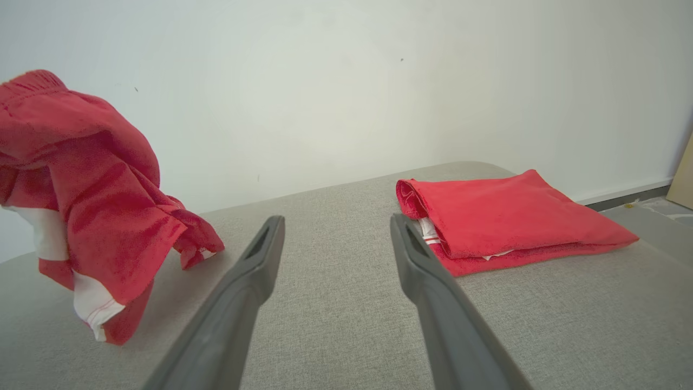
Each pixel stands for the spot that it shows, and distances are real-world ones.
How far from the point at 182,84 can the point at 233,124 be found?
12.5 centimetres

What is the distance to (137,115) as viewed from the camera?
562 millimetres

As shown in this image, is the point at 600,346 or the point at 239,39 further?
the point at 239,39

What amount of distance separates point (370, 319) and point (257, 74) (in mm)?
550

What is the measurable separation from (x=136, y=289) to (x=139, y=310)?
0.028m

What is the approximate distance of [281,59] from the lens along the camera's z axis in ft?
1.809

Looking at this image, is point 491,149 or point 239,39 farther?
point 491,149

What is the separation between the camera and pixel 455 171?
20.10 inches

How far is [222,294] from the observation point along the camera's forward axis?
7.4cm

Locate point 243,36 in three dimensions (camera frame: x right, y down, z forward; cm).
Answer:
(-21.0, -36.2, 52.5)

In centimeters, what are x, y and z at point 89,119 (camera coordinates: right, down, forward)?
(-20.0, -7.4, 19.6)

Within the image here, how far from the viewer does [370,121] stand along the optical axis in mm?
627

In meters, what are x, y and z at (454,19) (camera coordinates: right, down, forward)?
(0.228, -0.416, 0.551)

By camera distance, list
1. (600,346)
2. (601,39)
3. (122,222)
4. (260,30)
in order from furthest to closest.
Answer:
(601,39)
(260,30)
(122,222)
(600,346)

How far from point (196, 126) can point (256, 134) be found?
133mm

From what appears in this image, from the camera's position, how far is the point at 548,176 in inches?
29.15

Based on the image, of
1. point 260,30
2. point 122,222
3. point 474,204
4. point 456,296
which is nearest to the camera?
point 456,296

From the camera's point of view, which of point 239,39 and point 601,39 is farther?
point 601,39

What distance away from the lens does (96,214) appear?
0.214m

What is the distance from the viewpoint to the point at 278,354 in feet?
0.721

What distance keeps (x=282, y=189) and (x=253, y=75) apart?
261 millimetres

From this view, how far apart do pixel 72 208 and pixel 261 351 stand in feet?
0.627

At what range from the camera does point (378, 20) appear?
539 millimetres
